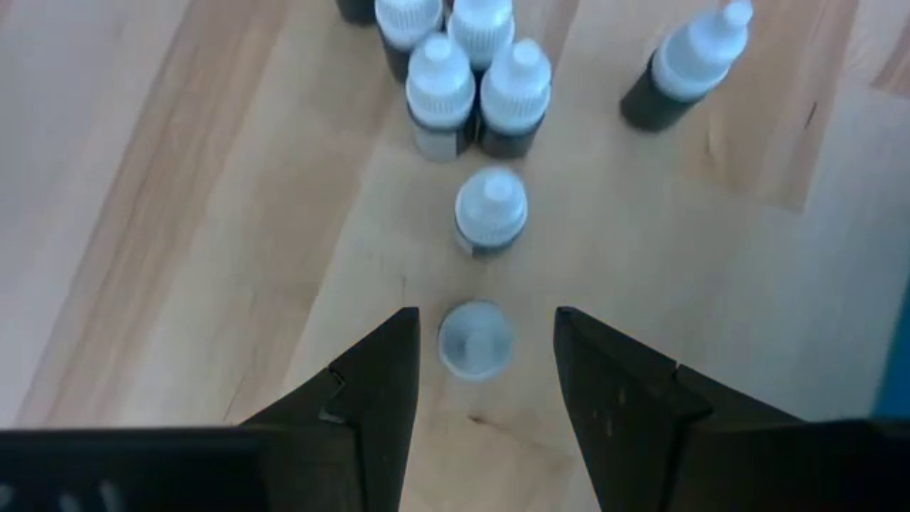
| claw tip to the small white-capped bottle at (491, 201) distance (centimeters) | 3 |
